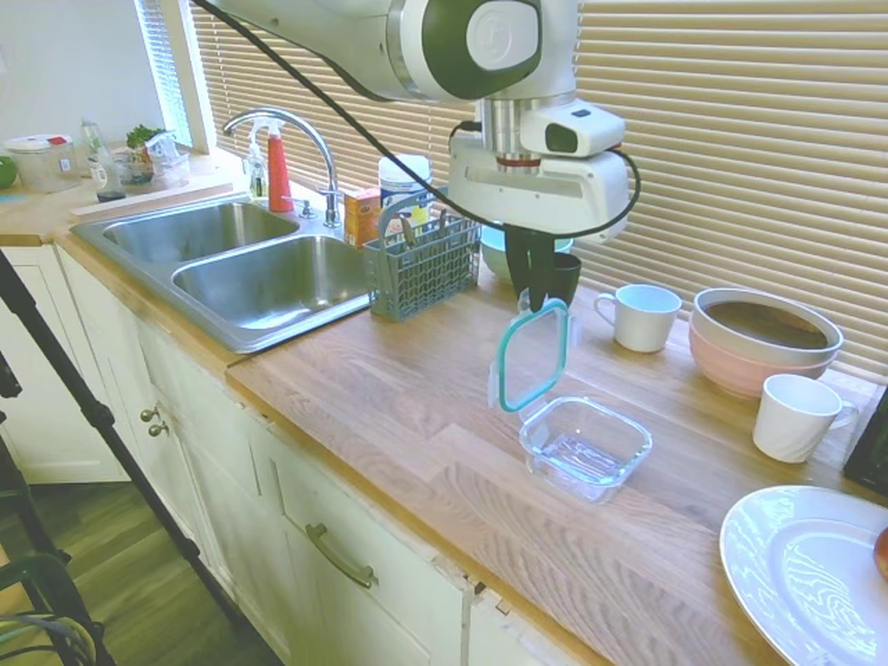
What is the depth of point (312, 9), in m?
0.429
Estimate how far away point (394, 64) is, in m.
0.420
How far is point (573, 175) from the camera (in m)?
0.484
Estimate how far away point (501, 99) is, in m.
0.470
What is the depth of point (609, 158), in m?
0.463
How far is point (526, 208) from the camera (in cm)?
53.5
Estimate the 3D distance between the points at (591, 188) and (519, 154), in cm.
7.5
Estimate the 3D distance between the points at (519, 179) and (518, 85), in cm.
9.5
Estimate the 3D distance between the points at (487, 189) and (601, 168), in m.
0.137
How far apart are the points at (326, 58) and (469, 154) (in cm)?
16.3
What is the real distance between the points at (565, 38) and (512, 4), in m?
0.076
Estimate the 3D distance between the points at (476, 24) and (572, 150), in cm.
12.9
